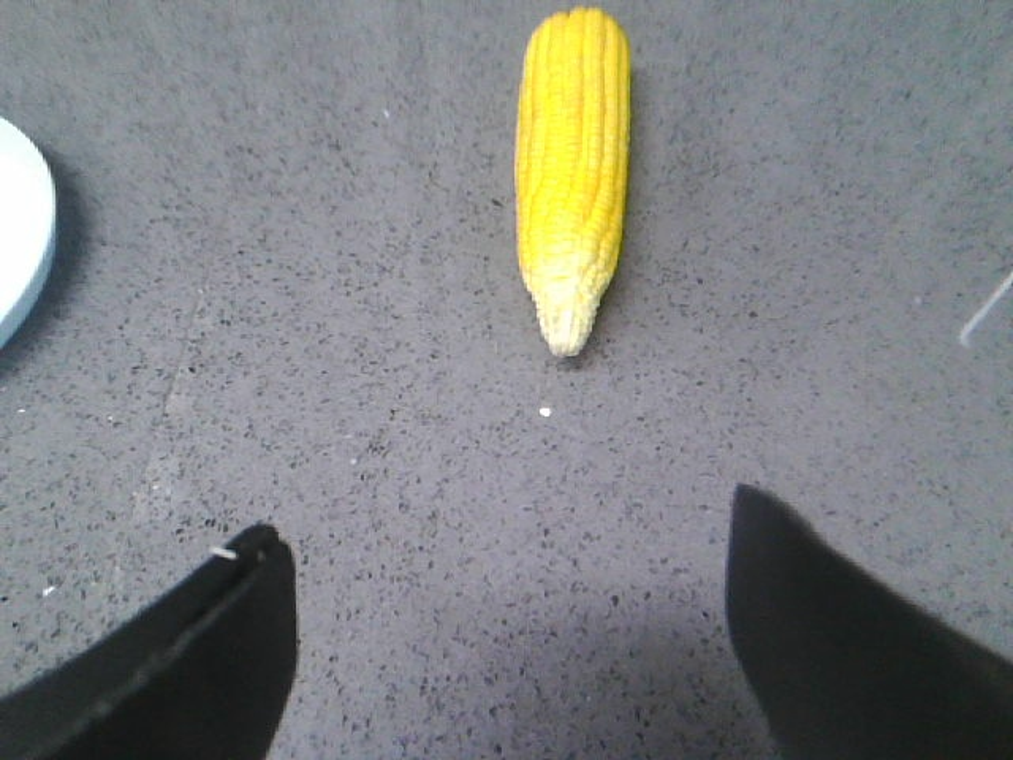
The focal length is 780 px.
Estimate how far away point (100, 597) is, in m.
0.270
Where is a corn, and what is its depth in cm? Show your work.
Position in the image: (572, 162)
Edge pixels: (515, 179), (626, 184)
Apparent size = √((626 − 515)² + (184 − 179)²) = 111 px
Actual size ≈ 4.6 cm
Distance = focal length × actual size / apparent size = 780 × 4.6 / 111 = 32.3 cm
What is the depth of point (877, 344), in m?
0.328
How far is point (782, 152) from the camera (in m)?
0.383
